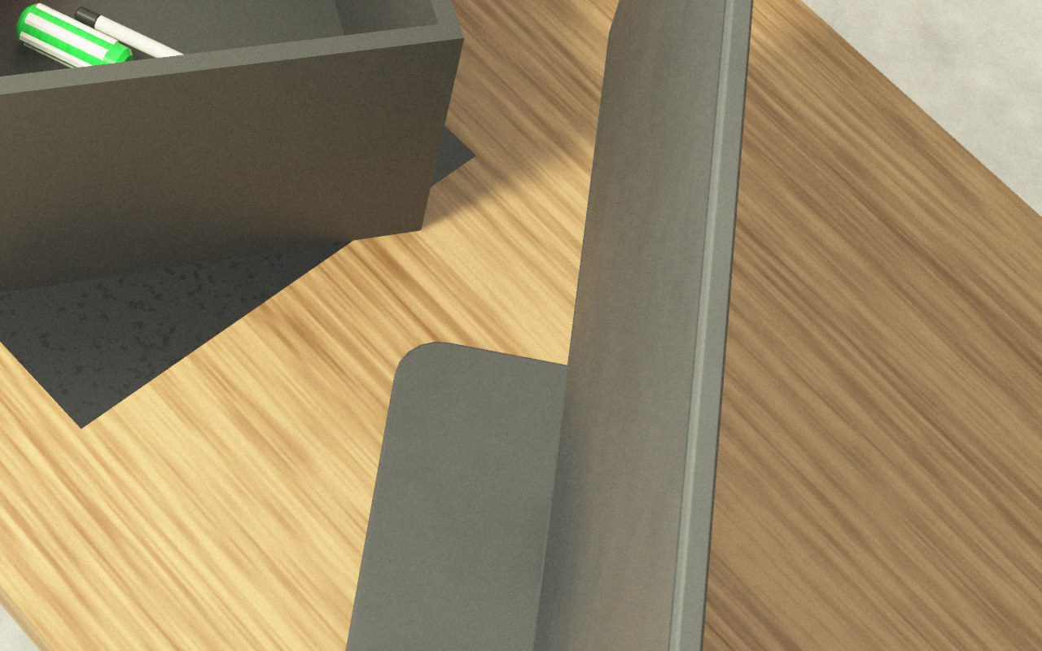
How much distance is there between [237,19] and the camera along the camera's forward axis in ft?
4.052

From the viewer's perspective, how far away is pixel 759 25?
130.4cm

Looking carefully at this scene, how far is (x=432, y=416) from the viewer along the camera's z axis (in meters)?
1.111

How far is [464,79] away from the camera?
48.99 inches

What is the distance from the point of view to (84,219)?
108.2 centimetres

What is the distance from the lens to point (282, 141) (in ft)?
3.517

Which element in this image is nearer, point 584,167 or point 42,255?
point 42,255

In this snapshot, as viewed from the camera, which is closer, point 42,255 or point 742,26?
point 742,26

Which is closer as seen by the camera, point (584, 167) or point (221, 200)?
point (221, 200)

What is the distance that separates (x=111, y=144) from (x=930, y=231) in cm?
48.8

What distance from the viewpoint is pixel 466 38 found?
1.261m

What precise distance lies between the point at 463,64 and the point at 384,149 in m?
0.163

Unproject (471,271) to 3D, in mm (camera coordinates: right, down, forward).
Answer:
(-27, -30, 1175)

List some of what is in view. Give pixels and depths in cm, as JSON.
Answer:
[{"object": "screwdriver", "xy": [67, 39], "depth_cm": 117.8}]

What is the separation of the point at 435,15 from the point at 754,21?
12.66 inches

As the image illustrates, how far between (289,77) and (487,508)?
0.242 metres

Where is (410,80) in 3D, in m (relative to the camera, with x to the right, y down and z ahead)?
(-0.055, -0.122, 1.058)

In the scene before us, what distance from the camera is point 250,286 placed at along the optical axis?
114.5cm
